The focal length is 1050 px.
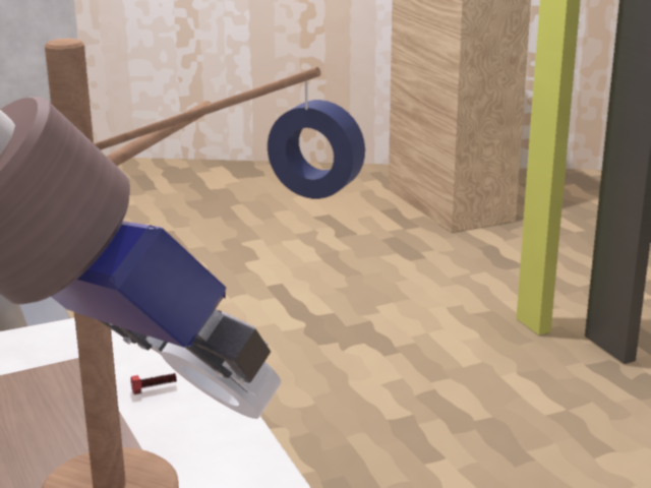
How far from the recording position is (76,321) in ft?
2.467

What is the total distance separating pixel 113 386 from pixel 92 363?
2.8 cm

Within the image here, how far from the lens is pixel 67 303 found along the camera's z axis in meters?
0.477

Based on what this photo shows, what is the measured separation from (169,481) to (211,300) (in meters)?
0.442

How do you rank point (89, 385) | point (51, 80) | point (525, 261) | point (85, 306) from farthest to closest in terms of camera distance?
point (525, 261)
point (89, 385)
point (51, 80)
point (85, 306)

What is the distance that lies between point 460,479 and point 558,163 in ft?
2.510

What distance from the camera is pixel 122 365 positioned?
3.353ft

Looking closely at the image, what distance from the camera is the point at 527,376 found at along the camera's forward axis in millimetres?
2325

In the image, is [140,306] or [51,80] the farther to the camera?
[51,80]

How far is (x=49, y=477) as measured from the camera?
82.6cm

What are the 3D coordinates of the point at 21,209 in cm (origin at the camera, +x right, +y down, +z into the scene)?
(-11.1, -1.3, 38.6)

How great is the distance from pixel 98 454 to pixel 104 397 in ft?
0.166

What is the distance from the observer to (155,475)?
827 millimetres

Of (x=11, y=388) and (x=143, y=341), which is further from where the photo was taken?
(x=11, y=388)

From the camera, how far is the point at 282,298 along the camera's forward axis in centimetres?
269.5

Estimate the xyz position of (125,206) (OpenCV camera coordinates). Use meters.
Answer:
(-0.079, -0.015, 0.416)

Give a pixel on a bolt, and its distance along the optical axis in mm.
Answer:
[151,381], 973 mm

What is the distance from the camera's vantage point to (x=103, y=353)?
761 millimetres
